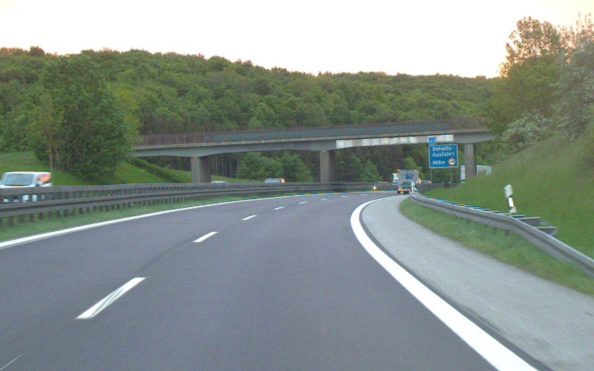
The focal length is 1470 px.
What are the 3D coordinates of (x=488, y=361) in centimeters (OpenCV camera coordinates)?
(159, 145, 1218)

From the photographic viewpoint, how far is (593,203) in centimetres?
3980

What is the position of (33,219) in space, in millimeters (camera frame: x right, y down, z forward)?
(-7114, 920, 39482)

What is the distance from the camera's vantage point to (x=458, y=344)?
43.9 feet

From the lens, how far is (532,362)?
1210 cm

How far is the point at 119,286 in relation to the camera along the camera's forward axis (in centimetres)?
1952

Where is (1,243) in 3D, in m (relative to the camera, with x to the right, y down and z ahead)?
(-6.01, 1.18, 29.69)

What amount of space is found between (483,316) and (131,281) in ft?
20.6

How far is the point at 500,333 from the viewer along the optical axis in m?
14.2

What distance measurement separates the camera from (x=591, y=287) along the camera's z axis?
1945cm

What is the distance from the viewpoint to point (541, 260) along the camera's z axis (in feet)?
80.2

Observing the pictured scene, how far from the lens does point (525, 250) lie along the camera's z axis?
2641 centimetres

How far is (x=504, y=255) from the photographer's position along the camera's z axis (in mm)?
27304
